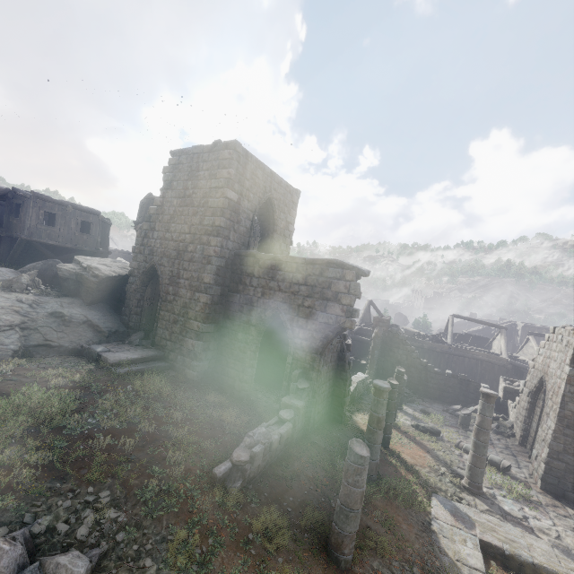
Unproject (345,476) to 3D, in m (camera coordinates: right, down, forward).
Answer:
(1.34, 4.34, 6.57)

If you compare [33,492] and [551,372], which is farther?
[551,372]

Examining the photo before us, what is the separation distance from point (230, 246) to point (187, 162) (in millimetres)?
4661

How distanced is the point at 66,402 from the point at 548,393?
794 inches

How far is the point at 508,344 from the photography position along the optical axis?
42875mm

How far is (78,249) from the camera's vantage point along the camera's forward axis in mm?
21703

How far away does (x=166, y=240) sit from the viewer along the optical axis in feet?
45.6

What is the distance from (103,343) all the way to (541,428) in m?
20.5

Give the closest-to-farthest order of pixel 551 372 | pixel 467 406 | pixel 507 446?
pixel 551 372 < pixel 507 446 < pixel 467 406

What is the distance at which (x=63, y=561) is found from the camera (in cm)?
452

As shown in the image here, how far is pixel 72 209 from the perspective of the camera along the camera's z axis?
826 inches

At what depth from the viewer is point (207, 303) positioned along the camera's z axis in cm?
1216

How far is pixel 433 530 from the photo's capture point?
848 centimetres

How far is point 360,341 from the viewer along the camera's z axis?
29.4 metres

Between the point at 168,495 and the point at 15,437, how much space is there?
3672mm

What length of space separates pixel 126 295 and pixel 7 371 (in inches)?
255

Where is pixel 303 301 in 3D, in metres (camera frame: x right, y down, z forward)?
(0.65, 0.58, 11.18)

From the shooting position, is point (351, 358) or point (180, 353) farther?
point (351, 358)

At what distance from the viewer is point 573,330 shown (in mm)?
13219

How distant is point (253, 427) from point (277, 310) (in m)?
4.34

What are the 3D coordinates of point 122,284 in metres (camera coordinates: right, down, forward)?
(-9.65, -0.13, 16.83)

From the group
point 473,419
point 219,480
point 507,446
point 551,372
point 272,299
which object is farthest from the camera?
point 473,419
